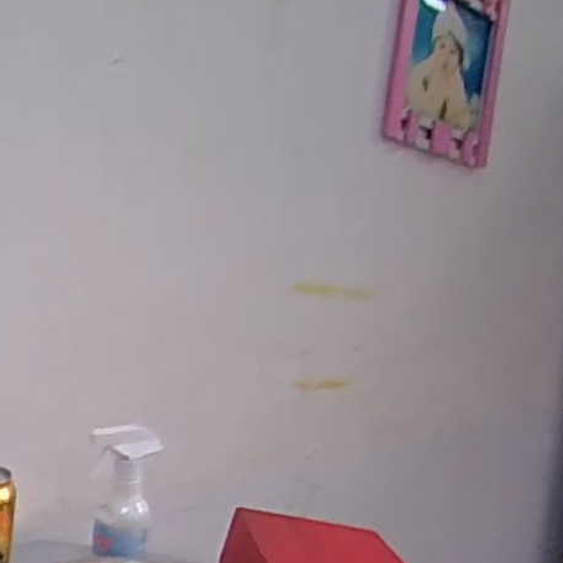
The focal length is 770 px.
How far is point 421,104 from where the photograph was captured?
142.6 cm

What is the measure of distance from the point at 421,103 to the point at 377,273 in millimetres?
335

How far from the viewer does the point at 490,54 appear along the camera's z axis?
5.213 ft

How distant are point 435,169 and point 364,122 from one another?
0.19m

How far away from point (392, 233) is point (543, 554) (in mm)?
1171

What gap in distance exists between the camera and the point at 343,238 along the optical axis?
1495 millimetres

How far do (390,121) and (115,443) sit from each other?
812 millimetres

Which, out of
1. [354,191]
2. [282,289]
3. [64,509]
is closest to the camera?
[64,509]

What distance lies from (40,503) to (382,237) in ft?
2.60

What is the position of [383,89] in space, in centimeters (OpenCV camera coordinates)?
(18.1, -34.2, 137.6)

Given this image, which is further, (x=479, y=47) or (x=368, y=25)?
(x=479, y=47)

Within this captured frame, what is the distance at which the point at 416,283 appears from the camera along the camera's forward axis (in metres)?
1.61

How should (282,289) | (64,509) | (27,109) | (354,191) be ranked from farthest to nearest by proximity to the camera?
(354,191) > (282,289) > (64,509) > (27,109)

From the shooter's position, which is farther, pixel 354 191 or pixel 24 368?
pixel 354 191

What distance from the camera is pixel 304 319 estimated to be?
1.32 metres

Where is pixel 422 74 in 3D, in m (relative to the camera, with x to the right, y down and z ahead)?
(0.259, -0.380, 1.418)

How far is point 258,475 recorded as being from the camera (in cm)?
137.3

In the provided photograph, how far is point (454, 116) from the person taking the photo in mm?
1514

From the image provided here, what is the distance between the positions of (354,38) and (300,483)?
79.9 centimetres

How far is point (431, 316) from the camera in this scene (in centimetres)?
181.8

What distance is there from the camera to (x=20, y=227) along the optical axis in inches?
38.46

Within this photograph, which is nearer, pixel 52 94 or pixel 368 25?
pixel 52 94

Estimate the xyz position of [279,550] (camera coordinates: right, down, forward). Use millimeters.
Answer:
(-2, 282, 822)
